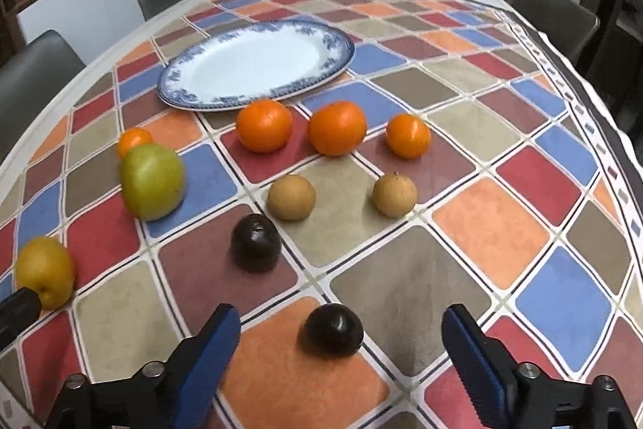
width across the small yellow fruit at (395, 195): 2.6 cm
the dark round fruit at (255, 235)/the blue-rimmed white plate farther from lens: the blue-rimmed white plate
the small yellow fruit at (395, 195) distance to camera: 16.8 cm
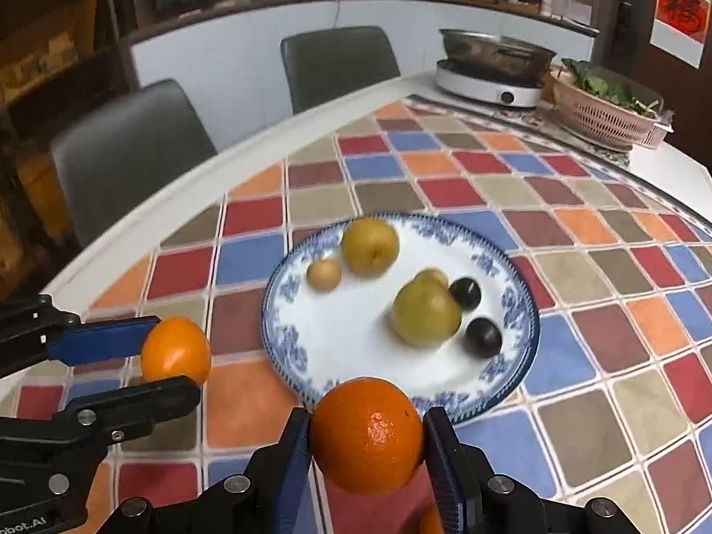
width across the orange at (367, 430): 3.5 cm
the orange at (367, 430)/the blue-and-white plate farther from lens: the blue-and-white plate
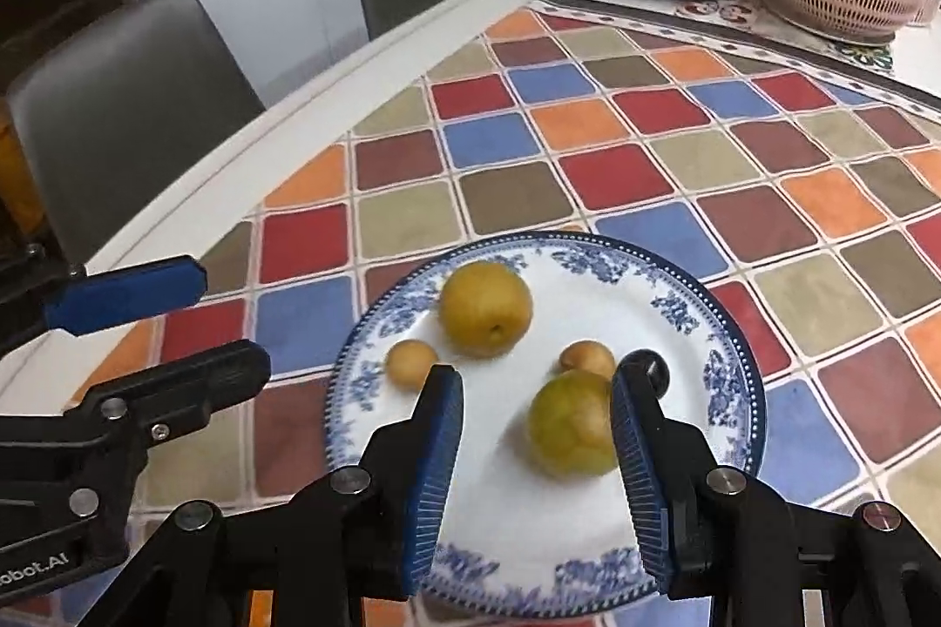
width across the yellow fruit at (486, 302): 4.7 cm
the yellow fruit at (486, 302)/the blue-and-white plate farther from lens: the yellow fruit
